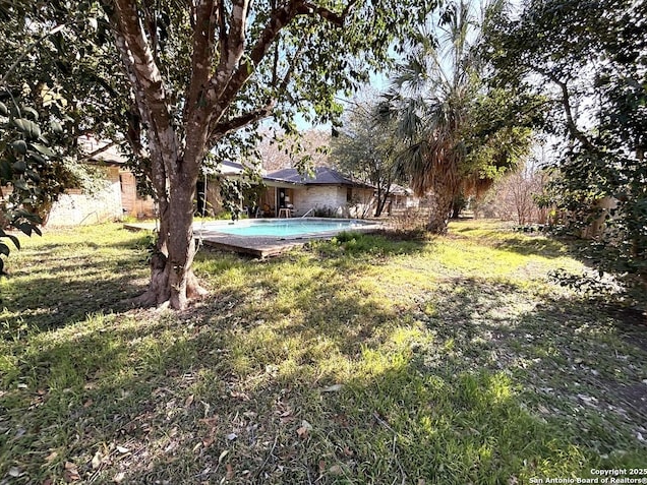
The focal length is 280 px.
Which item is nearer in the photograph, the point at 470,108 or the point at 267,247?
the point at 267,247

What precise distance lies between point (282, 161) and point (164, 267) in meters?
33.5

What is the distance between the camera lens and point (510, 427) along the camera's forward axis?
6.64 ft

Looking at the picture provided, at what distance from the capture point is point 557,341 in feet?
10.7

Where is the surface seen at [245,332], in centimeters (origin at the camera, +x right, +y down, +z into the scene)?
(-89, 103, 323)

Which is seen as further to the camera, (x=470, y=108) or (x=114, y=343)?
(x=470, y=108)

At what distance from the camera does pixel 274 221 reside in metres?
15.7

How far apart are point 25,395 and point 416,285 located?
15.9ft

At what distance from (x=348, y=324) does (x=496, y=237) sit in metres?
9.96

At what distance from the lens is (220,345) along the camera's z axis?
3.00 metres

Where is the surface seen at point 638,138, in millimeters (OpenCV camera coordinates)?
(3753, -1238, 3390)

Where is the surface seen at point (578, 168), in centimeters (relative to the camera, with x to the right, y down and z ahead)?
(346, -101, 386)

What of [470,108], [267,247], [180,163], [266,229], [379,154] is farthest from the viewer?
[379,154]

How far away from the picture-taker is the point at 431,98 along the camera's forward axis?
9.38 m

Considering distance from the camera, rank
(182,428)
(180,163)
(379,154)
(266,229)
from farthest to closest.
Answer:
(379,154) > (266,229) > (180,163) > (182,428)

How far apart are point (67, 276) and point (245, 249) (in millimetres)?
3180

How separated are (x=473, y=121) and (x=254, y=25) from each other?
17.9 ft

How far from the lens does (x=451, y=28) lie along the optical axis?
29.0 ft

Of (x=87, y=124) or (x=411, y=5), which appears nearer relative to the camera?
(x=411, y=5)

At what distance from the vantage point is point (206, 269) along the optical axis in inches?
212

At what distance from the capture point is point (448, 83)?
30.8 feet

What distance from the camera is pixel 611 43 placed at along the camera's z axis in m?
3.69

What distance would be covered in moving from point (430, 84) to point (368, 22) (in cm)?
605
